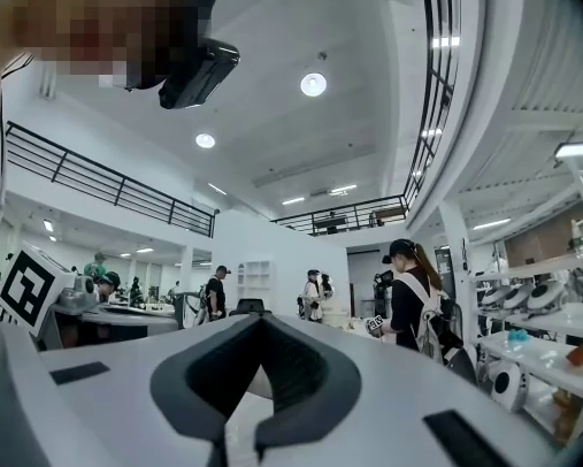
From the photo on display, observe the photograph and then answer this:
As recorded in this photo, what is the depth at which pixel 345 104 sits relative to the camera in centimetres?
414.8

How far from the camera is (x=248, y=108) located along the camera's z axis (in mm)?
3996

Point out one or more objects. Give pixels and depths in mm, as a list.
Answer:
- capped person [413, 296]: 969 mm

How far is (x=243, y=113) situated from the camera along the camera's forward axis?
4093mm

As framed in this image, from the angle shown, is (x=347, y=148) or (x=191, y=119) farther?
(x=347, y=148)

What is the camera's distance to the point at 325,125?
4.92 metres

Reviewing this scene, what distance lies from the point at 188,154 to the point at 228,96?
251.0 centimetres

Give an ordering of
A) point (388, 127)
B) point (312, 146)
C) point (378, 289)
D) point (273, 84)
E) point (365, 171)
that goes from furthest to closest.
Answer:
point (365, 171)
point (312, 146)
point (378, 289)
point (388, 127)
point (273, 84)

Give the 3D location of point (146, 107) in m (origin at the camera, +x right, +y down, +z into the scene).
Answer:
(-3.454, -3.188, 2.793)

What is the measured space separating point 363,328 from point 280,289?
274.6cm

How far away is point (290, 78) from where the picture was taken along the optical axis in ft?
11.05

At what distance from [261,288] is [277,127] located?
4681 mm

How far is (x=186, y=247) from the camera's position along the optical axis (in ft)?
14.50

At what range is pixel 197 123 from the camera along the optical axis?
394.4 centimetres

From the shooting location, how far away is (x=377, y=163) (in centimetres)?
653.3

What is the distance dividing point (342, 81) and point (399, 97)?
1439mm

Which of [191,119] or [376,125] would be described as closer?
[191,119]

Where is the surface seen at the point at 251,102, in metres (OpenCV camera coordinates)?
(-0.955, -3.474, 3.858)
